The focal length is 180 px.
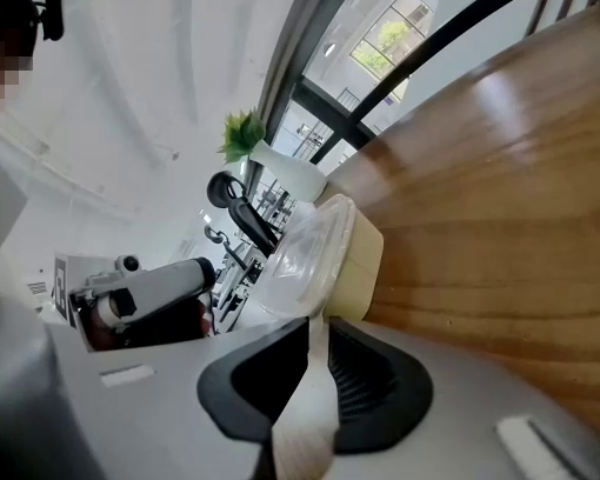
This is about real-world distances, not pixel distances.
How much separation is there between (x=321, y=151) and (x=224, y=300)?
1870 mm

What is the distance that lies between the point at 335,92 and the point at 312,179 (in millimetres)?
7692

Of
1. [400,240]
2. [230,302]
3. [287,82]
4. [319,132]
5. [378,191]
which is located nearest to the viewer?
[400,240]

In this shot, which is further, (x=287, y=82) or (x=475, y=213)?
(x=287, y=82)

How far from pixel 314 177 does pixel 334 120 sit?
15.8cm

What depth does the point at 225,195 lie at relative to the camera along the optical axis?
0.866 meters

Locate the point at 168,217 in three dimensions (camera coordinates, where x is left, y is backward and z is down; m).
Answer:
(3.241, -3.909, -0.527)

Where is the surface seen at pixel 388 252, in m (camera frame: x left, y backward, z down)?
(-0.074, -0.137, 0.011)

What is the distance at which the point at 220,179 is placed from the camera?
2.724 ft

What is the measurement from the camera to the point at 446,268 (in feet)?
0.276

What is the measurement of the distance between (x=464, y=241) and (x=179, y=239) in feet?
16.833

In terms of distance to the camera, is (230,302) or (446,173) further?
(230,302)

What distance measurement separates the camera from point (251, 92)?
4.200 m

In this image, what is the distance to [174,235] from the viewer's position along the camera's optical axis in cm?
405.0

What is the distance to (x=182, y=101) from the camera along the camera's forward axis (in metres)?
2.951

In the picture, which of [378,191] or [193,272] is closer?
[193,272]

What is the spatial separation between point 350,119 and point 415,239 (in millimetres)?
389

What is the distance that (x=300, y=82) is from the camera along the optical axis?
1.107 feet

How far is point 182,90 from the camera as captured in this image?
2.682 metres

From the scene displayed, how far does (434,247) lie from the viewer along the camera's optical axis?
9.8cm

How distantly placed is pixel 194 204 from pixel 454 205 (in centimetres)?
506.2

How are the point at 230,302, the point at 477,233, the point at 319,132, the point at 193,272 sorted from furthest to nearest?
1. the point at 319,132
2. the point at 230,302
3. the point at 193,272
4. the point at 477,233

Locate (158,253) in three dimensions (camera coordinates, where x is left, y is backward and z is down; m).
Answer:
(3.524, -3.872, 0.363)
